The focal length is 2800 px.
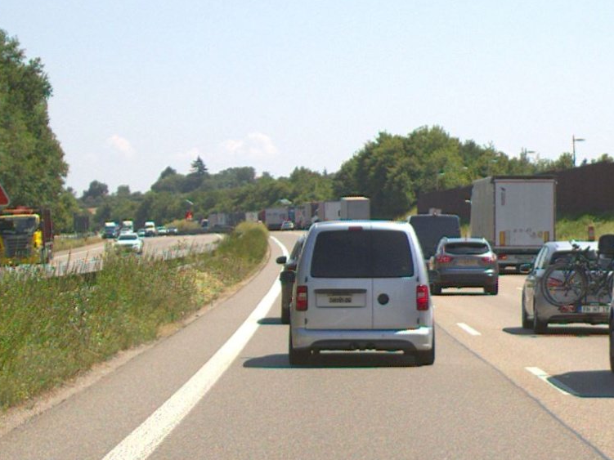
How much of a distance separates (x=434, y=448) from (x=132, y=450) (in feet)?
7.20

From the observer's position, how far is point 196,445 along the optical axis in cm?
2096

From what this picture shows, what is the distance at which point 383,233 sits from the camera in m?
32.8

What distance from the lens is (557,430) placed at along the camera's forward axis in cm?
2273

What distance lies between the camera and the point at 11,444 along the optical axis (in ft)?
71.1

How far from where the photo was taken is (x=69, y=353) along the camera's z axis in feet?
94.0

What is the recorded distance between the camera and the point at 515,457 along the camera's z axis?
19.8 meters

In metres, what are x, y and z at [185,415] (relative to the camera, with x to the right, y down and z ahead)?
(-1.05, 1.60, 24.29)

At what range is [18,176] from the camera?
3021cm

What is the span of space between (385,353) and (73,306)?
371 centimetres

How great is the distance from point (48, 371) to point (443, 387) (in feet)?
14.3

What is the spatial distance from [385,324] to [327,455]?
1275 cm

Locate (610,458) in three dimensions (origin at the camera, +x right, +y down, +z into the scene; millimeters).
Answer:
(2158, 1618, 19850)

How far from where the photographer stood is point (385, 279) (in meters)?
32.7

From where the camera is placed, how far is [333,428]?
22.9 metres

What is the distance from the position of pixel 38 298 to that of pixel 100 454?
9.98 metres

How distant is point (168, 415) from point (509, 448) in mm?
4702

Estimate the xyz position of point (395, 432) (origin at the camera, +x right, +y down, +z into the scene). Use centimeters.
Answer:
(70, 160, 2223)
